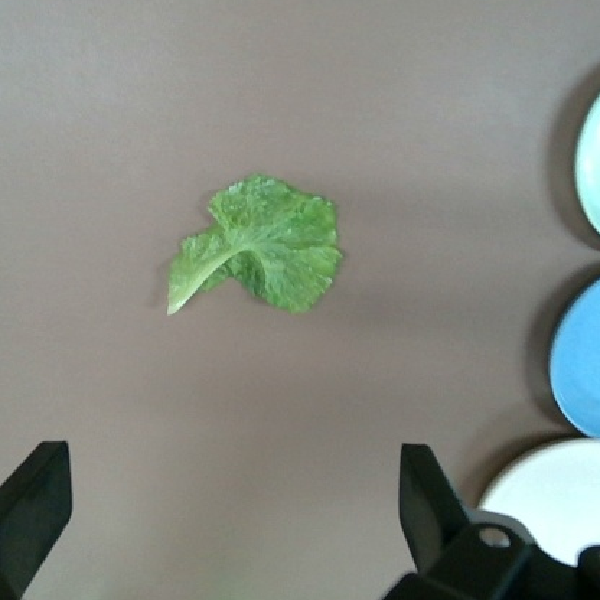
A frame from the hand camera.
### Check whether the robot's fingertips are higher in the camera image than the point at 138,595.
yes

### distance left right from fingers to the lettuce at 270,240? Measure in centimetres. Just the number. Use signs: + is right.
1.0

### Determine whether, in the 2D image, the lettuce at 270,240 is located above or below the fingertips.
above

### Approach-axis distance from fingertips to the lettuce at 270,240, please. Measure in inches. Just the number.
13.8

